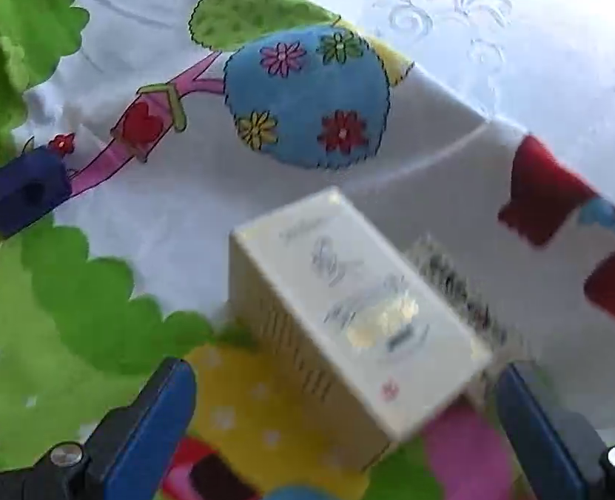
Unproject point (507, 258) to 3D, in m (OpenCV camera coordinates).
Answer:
(0.090, 0.004, 0.191)

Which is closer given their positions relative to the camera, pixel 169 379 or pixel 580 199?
pixel 169 379

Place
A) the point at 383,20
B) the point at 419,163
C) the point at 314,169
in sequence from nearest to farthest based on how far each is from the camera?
the point at 419,163 < the point at 314,169 < the point at 383,20

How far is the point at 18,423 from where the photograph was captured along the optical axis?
0.150 meters

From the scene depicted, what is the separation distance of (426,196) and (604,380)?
4.73 inches

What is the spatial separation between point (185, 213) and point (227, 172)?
0.032 meters

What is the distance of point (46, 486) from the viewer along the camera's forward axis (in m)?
0.064

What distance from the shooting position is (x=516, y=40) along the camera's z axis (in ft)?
0.815

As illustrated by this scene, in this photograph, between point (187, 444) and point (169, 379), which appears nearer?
point (169, 379)

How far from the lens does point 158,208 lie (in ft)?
0.756

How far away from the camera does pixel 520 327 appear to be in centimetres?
18.5

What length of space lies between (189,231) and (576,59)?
248 mm

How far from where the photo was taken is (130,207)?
0.230 meters

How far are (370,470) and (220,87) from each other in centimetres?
20.1

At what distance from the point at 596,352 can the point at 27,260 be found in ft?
0.902

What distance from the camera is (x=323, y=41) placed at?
0.757 ft

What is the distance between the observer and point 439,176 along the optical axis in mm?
200

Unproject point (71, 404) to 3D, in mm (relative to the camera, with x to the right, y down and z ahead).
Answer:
(-98, 63, 161)

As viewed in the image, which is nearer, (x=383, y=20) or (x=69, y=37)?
(x=69, y=37)

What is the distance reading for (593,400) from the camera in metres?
0.168

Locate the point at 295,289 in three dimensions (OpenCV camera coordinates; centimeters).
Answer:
(-0.4, 1.3, 15.5)

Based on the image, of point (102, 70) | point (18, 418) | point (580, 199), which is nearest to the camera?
point (18, 418)

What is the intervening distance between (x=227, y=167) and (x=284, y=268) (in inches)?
3.96
